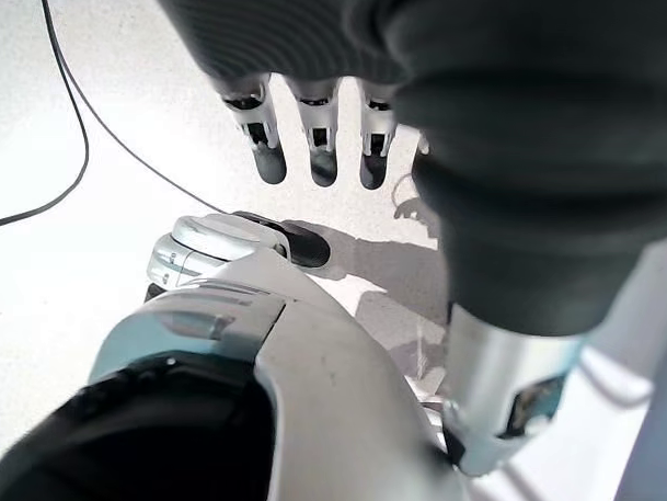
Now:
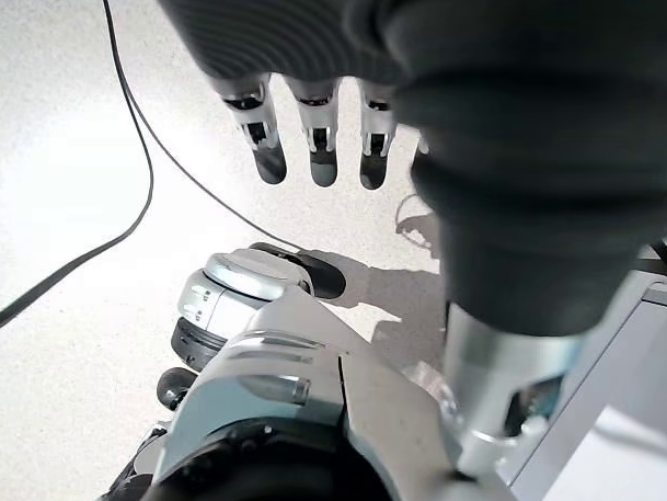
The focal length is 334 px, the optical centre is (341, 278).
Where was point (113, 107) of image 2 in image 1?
[66, 88]
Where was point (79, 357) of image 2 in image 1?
[73, 349]
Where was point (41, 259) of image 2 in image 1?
[18, 254]
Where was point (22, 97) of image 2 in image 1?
out of view
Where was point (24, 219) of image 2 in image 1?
out of view
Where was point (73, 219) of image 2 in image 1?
[44, 210]
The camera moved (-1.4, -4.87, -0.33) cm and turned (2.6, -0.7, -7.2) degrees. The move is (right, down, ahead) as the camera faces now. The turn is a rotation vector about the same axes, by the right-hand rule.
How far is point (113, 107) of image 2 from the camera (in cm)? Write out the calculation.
In image 1: (66, 88)
Lens distortion: small
Corrected for the turn = (66, 88) rotated by (-2.6, 0.7, 7.2) degrees = (104, 78)
Parallax in y = 78 - 107 = -29 px
Pixels from centre = 78 - 278 = -200 px
Depth = (focal length * move down - pixels from centre * move ahead) / parallax = (334 * (-4.87) - (-200) * (-0.33)) / (-29) = (-1626.58 - 66) / (-29) = -1692.58 / (-29) = 58.4 cm
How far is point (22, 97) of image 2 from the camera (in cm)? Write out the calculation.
In image 1: out of view, so can't triangulate
Depth by eye ≈ 56.3 cm
